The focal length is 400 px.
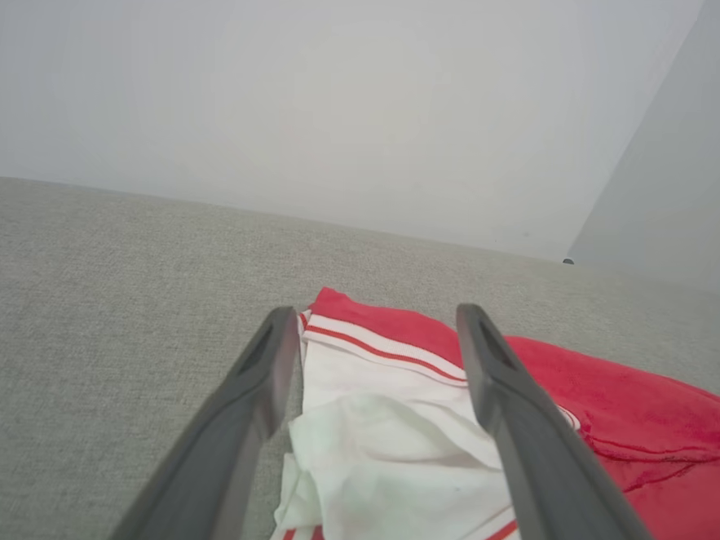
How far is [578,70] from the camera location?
0.528 meters

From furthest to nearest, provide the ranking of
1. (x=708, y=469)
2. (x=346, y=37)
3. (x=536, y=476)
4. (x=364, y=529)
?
(x=346, y=37), (x=708, y=469), (x=364, y=529), (x=536, y=476)

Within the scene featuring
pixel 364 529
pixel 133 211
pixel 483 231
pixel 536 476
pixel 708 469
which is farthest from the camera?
pixel 483 231

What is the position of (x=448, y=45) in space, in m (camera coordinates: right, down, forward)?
(0.113, -0.289, 0.492)

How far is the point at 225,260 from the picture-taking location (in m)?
0.304

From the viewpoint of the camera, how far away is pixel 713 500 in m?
0.206

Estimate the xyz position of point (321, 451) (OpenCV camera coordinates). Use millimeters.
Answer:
(-15, 72, 163)

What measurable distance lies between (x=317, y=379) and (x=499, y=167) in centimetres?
50.6

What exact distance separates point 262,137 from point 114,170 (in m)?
0.202

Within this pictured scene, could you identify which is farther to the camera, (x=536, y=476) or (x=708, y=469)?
(x=708, y=469)

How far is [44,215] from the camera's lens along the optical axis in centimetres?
31.5

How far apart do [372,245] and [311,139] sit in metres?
0.242

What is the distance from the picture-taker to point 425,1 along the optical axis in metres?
0.459

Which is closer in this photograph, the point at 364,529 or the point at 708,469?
the point at 364,529

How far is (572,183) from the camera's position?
25.06 inches

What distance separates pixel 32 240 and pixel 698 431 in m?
0.460

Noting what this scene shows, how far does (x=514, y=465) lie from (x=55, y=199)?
0.402m

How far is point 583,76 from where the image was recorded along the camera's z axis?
53.4 centimetres

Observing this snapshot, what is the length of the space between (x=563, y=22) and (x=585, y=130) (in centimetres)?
16.5

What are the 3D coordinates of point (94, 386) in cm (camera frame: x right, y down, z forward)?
(-12.6, 5.6, 19.7)

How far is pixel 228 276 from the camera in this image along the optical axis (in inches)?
11.32

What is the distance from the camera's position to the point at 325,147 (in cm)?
55.2

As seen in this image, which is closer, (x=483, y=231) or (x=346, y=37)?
(x=346, y=37)
